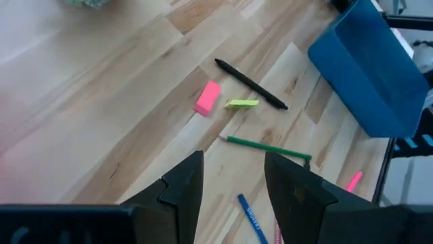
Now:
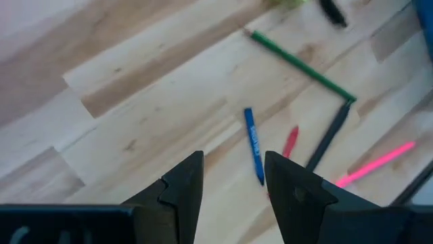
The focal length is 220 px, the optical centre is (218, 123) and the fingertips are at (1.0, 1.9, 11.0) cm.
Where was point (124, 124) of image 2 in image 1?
out of view
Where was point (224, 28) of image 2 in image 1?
[207, 141]
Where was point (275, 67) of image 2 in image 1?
[249, 155]
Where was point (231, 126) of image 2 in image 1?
[232, 214]
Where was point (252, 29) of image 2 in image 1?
[225, 135]
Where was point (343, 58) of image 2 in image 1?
[292, 130]
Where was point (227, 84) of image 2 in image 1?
[219, 182]
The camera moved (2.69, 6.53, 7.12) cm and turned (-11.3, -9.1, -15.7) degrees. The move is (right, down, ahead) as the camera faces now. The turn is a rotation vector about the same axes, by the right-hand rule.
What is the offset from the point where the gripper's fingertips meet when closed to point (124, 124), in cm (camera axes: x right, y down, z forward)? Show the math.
In image 1: out of view, so can't triangulate
Depth by eye ~ 20.3 cm
Right of the camera = (x - centre x) * depth / focal length = (124 - 218) * 20.3 / 220 = -8.7 cm
Down from the camera = (y - centre y) * depth / focal length = (124 - 123) * 20.3 / 220 = 0.1 cm
Offset = (right, down, depth) - fingertips = (-8.7, 0.1, 20.3) - (1.0, 1.9, 11.0) = (-9.7, -1.8, 9.3) cm
Between the fingers? no
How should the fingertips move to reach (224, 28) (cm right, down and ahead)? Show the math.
In image 1: (207, 141)
Lens distortion: small
With the camera's turn undone = (207, 141) rotated by (11.3, 9.1, 15.7) degrees = (243, 99)
Shift in y = 99 - 28 = 71 px
Pixels from centre = 99 - 123 = -24 px
Depth = (focal length * move down - pixels from centre * move ahead) / shift = (220 * 6.53 - (-24) * 7.12) / 71 = (1436.6 - (-170.88)) / 71 = 1607.48 / 71 = 22.6 cm
Right of the camera = (x - centre x) * depth / focal length = (224 - 218) * 22.6 / 220 = 0.6 cm
Down from the camera = (y - centre y) * depth / focal length = (28 - 123) * 22.6 / 220 = -9.8 cm
Offset = (right, down, depth) - fingertips = (0.6, -9.8, 22.6) - (1.0, 1.9, 11.0) = (-0.4, -11.7, 11.6) cm
Between the fingers? no
